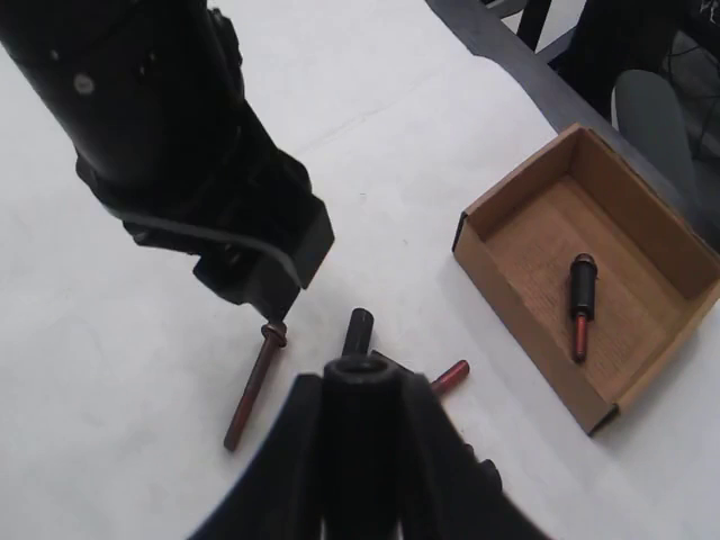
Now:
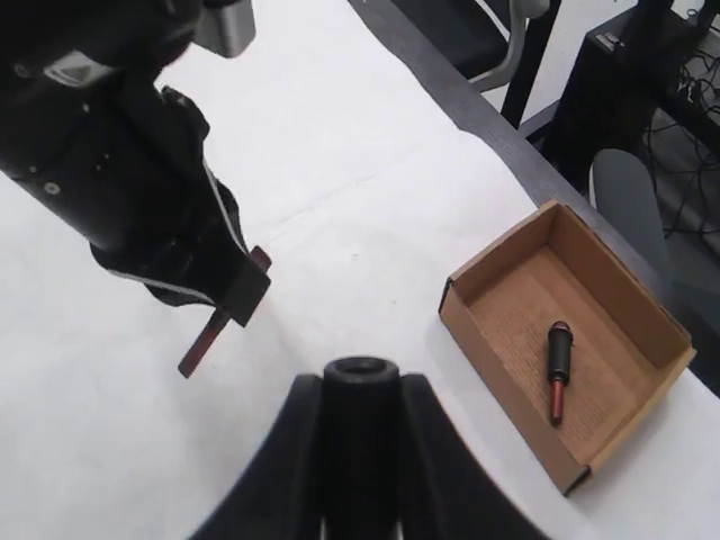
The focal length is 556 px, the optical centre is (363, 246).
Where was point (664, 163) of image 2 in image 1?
[687, 89]
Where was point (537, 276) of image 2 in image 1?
[558, 207]
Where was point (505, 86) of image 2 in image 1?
[521, 10]
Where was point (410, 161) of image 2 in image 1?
[417, 90]
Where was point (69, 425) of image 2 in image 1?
[69, 381]
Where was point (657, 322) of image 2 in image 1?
[689, 250]
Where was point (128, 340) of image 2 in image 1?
[126, 291]
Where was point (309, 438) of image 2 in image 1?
on the gripper
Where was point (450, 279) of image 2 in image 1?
[465, 214]
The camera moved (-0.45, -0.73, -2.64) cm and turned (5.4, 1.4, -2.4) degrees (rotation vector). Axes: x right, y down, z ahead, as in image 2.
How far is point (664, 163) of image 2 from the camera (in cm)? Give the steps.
In image 1: (687, 89)
Lens distortion: small
With the camera's turn undone = (687, 89) rotated by (-5.4, -1.4, 2.4) degrees = (668, 159)
Parallax in x = 668 - 664 = 4 px, too small to triangulate
Estimated depth ≈ 155.6 cm
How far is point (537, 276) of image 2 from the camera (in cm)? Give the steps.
In image 1: (558, 207)
Lens distortion: small
With the camera's turn undone = (558, 207) rotated by (-5.4, -1.4, 2.4) degrees = (543, 267)
Parallax in y = 267 - 276 = -9 px, too small to triangulate
Estimated depth ≈ 46.2 cm
